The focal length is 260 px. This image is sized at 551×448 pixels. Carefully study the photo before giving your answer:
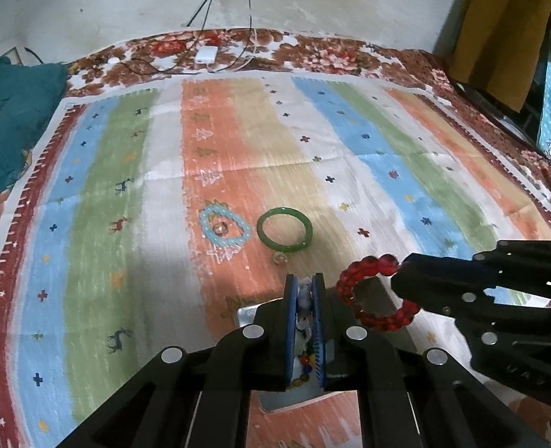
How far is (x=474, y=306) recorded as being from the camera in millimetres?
88

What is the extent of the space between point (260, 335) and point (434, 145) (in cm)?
68.0

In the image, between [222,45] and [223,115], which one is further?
[222,45]

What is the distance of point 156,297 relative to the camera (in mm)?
262

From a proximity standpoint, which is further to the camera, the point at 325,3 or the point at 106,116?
the point at 325,3

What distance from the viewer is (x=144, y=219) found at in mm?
328

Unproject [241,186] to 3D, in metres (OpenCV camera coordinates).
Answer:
(-0.052, -0.056, 0.388)

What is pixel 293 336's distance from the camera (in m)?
0.080

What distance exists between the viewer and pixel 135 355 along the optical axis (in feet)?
0.703

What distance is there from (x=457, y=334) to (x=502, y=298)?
151mm

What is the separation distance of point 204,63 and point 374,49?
2.494ft

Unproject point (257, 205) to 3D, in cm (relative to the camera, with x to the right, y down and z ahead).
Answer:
(-2.5, -2.6, 36.8)

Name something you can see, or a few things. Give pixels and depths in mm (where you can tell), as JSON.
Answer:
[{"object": "red bead bracelet", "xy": [373, 292]}, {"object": "green bangle", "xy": [284, 230]}, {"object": "striped cloth", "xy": [257, 177], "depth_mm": 404}, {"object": "tiny clear stone", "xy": [279, 258]}, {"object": "light-blue bead bracelet", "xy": [225, 229]}, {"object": "white charger", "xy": [207, 54], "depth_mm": 732}]

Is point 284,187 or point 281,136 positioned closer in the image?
point 284,187

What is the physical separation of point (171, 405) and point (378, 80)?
105.1cm

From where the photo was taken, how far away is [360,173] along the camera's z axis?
1.433 feet

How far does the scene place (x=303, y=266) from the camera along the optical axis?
311 mm

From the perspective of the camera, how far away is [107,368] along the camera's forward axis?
0.198 m
